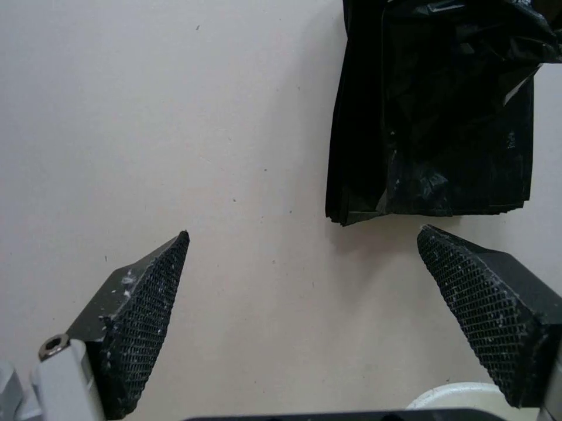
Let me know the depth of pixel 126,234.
In camera coordinates, pixel 126,234 has a depth of 55.8 centimeters.
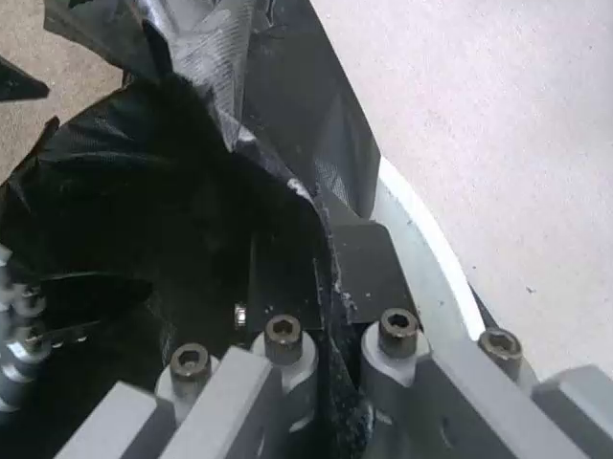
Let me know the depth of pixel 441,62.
In camera coordinates, pixel 441,62 has a depth of 51.7 centimeters.
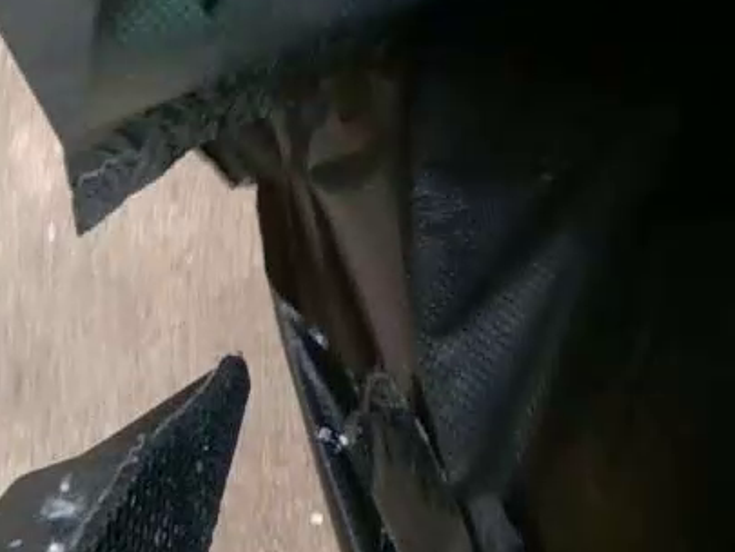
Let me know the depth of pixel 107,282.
In camera coordinates, pixel 107,282 has a depth of 47.3 centimeters.
